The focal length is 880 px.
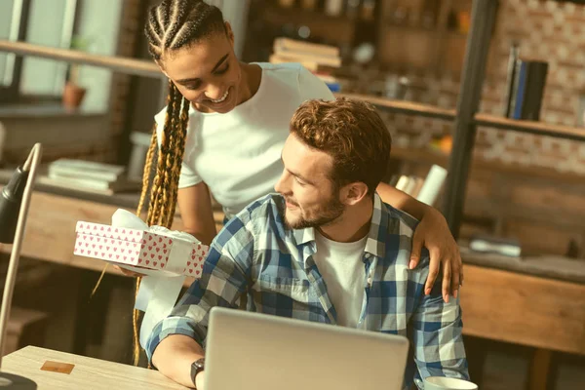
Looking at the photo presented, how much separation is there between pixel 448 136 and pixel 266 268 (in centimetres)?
491

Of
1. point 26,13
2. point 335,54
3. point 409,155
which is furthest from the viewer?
point 409,155

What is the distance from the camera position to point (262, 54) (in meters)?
6.01

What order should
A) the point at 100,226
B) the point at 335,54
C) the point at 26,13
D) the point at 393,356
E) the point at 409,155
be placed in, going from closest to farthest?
the point at 393,356, the point at 100,226, the point at 335,54, the point at 26,13, the point at 409,155

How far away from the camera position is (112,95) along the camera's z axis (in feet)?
16.2

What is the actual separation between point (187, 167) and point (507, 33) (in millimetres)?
4726

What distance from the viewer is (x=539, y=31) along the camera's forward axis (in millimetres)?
6414

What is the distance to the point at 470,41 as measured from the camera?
3055 millimetres

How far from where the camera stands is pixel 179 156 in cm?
220

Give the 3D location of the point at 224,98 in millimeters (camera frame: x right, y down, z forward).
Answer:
(-149, -212, 1942)

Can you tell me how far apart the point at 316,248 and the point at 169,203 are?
53cm

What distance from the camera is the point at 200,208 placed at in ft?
7.43

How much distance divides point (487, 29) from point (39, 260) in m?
2.34

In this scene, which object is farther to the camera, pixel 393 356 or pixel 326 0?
pixel 326 0

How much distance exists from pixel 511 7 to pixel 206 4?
4.92 meters

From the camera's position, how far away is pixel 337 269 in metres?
1.85

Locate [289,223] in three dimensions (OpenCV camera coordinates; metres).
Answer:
(-0.01, 0.06, 1.81)

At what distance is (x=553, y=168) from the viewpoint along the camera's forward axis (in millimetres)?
6410

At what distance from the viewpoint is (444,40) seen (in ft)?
21.9

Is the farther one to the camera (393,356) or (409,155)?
(409,155)

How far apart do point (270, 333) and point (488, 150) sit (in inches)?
218

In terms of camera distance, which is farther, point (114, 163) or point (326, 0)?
point (326, 0)

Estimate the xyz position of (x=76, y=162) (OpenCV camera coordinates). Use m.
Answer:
(-0.83, -0.13, 3.40)
